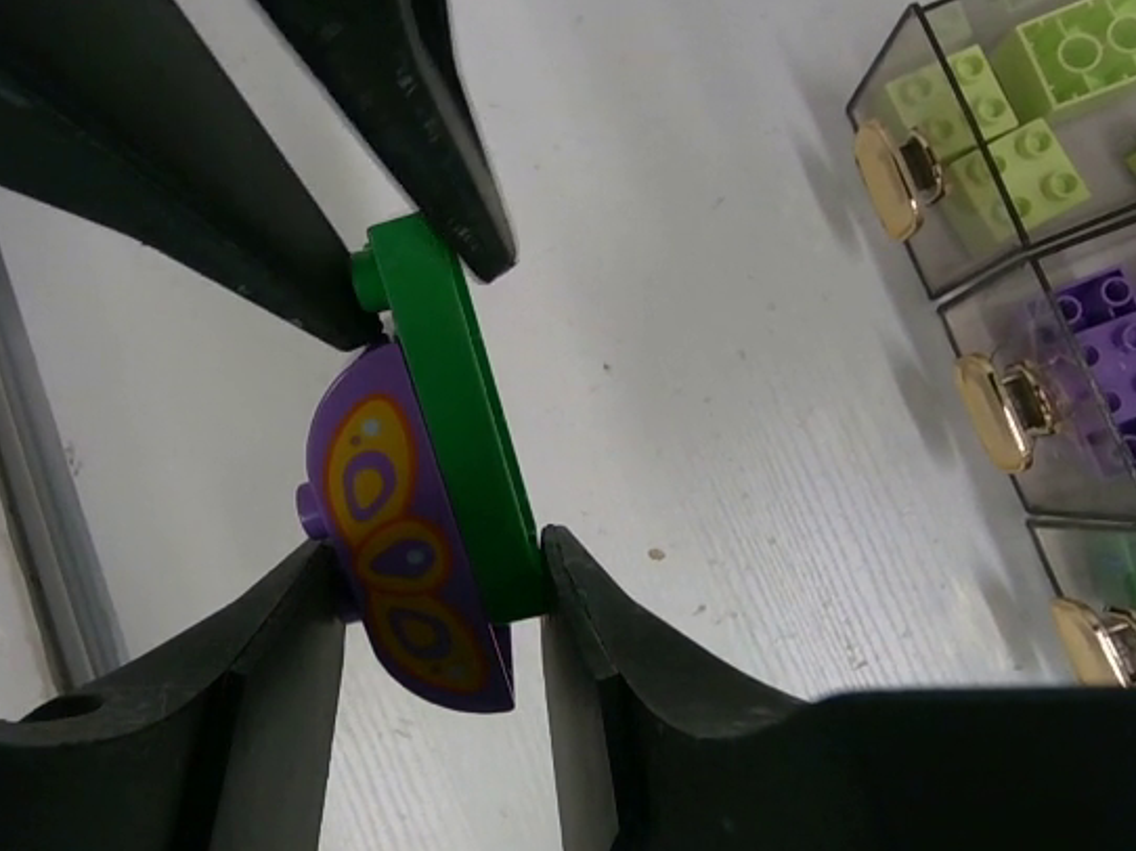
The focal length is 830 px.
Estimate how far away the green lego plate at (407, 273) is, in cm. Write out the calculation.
True span ≈ 6.2 cm
Edges: (385, 224), (543, 610)
Apparent span = √((543 - 385)² + (610 - 224)²) = 417 px
Depth = focal length × true span / apparent span = 830 × 6.2 / 417 = 12.3 cm
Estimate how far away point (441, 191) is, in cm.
10.1
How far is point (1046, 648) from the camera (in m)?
0.279
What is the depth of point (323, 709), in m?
0.121
